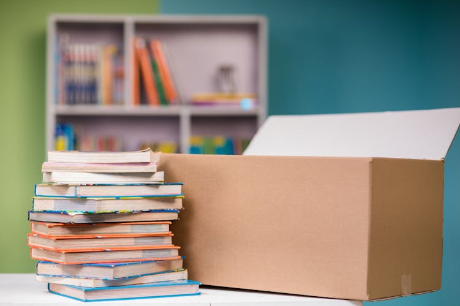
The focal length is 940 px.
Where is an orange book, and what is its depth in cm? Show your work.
Position in the image: (99, 241)
Endpoints: (27, 242), (172, 240)
Span in the image = √((172 - 27)² + (242 - 240)²) = 145 px
Actual span ≈ 22.2 cm
Distance = focal length · actual span / span in the image = 940 · 22.2 / 145 = 143.9 cm
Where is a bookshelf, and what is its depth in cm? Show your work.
Position in the image: (186, 68)
Endpoints: (48, 82), (265, 71)
Span in the image = √((265 - 48)² + (82 - 71)²) = 217 px
Actual span ≈ 84.1 cm
Distance = focal length · actual span / span in the image = 940 · 84.1 / 217 = 364.3 cm
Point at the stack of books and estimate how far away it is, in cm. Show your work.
Position in the image: (107, 227)
Endpoints: (42, 166), (194, 294)
Span in the image = √((194 - 42)² + (294 - 166)²) = 199 px
Actual span ≈ 30.8 cm
Distance = focal length · actual span / span in the image = 940 · 30.8 / 199 = 145.5 cm
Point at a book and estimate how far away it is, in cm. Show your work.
Position in the image: (102, 216)
Endpoints: (29, 217), (177, 216)
Span in the image = √((177 - 29)² + (217 - 216)²) = 148 px
Actual span ≈ 22.9 cm
Distance = focal length · actual span / span in the image = 940 · 22.9 / 148 = 145.4 cm
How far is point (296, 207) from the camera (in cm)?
144.8
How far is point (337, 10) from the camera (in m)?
3.801
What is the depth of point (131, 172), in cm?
146.1
